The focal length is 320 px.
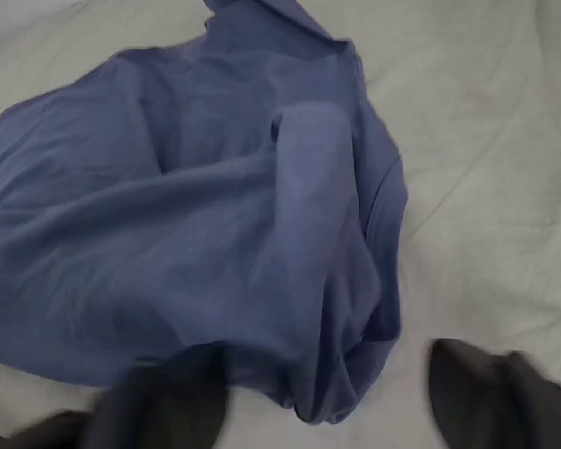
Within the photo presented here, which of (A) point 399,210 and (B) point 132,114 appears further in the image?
(B) point 132,114

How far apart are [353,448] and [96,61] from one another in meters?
0.510

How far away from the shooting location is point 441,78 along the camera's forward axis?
0.221 m

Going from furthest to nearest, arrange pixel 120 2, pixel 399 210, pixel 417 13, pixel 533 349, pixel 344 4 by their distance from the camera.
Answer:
1. pixel 120 2
2. pixel 344 4
3. pixel 417 13
4. pixel 399 210
5. pixel 533 349

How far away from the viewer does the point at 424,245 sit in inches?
6.39

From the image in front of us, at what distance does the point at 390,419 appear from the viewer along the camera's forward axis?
0.129 m

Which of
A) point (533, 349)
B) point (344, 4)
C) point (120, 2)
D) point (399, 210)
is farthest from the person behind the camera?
point (120, 2)

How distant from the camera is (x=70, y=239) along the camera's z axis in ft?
0.821

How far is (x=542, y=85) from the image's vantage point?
0.194 m

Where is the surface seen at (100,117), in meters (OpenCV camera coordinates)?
(-0.224, -0.124, 0.338)

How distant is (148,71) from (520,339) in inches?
17.75

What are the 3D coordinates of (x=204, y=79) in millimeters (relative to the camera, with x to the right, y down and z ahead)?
(-87, -155, 319)

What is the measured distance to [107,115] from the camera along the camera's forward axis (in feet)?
1.101

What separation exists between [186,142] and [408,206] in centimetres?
17.8

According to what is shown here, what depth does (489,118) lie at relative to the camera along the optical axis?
192mm

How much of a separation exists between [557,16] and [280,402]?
0.505 m

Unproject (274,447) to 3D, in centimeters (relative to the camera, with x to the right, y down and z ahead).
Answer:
(-0.8, 11.3, 13.6)

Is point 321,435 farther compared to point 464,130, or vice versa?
point 464,130

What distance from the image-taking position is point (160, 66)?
0.359 m

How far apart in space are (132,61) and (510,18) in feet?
1.583

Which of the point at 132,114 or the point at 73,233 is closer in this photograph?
the point at 73,233

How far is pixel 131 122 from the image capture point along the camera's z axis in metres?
0.313

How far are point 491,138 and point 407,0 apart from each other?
0.236 m
